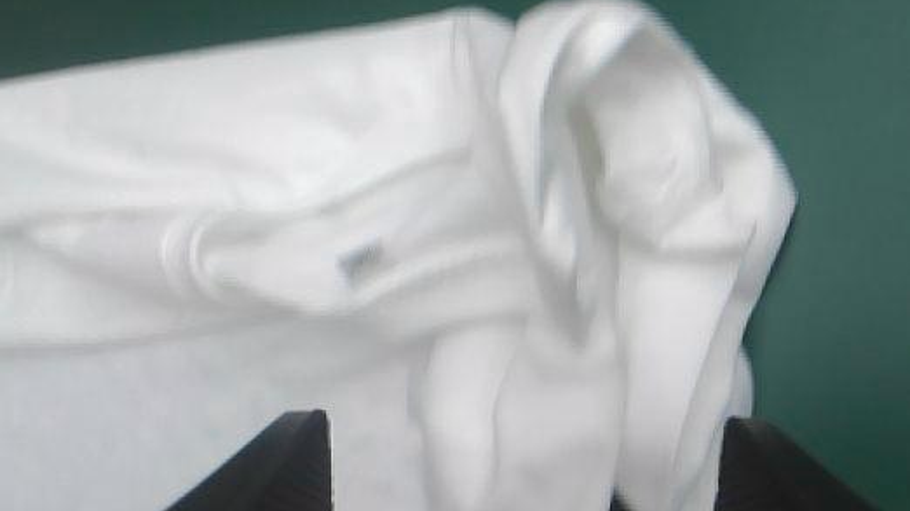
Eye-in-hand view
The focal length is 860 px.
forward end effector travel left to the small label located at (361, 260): 178 millimetres
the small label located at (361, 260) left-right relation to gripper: left
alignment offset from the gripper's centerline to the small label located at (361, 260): left by 55 millimetres / down by 37 millimetres
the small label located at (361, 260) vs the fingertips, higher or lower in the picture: higher
